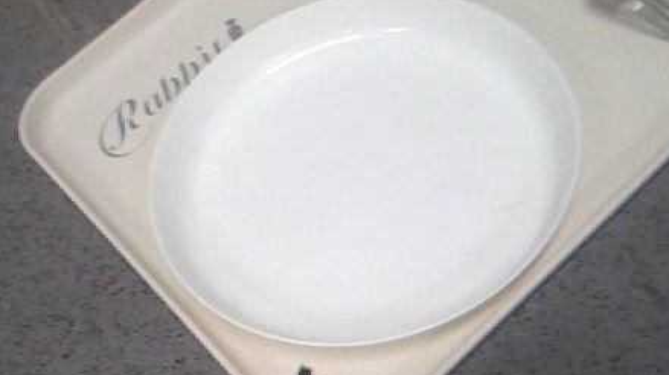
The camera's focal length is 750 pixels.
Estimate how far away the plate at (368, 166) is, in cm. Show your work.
Physical span ~ 18.3 cm
Edge pixels: (153, 221), (578, 114)
Span in the image = sqrt((578 - 153)**2 + (221 - 114)**2) = 438 px
Distance from the camera = focal length * physical span / span in the image = 750 * 18.3 / 438 = 31.3 cm
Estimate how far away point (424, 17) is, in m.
0.354
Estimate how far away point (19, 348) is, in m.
0.342
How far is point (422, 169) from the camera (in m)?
0.325
